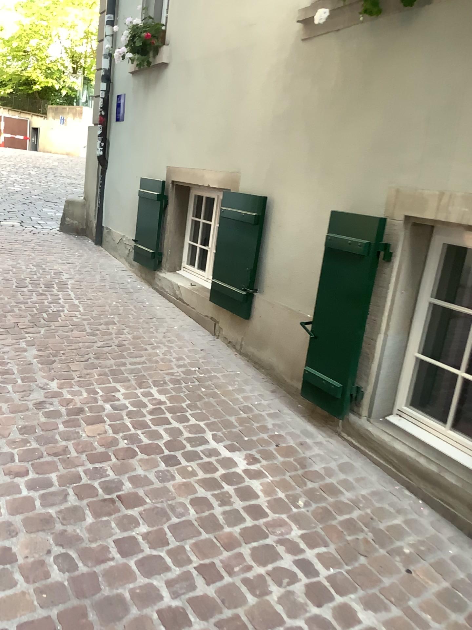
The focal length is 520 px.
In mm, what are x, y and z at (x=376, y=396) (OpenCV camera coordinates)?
(724, 452, 2689)

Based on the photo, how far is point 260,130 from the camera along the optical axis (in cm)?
350

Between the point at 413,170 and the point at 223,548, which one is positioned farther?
the point at 413,170

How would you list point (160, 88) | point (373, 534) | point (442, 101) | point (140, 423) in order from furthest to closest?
point (160, 88), point (140, 423), point (442, 101), point (373, 534)

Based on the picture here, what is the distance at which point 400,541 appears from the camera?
204cm

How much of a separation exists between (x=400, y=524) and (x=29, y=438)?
161 centimetres

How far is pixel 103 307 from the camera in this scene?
13.8 ft

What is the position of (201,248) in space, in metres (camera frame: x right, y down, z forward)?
(-0.30, -0.52, 4.62)

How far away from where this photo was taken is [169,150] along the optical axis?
4832mm

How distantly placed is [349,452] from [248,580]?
1.07 m

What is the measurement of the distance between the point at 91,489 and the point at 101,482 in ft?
0.20

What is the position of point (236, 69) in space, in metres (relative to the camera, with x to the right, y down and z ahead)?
(0.01, -1.71, 3.75)

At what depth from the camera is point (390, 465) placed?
2.47 metres

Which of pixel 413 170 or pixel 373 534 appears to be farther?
pixel 413 170

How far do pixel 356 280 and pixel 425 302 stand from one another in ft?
1.24

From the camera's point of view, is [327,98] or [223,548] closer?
[223,548]

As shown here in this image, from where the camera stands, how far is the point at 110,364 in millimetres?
3184

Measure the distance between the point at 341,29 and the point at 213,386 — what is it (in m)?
2.09

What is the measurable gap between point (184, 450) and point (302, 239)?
1.43 meters

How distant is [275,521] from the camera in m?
2.04

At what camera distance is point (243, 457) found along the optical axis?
2.44 m

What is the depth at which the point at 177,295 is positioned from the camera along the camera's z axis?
14.9 feet

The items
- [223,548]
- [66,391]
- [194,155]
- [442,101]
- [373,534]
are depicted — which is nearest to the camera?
[223,548]
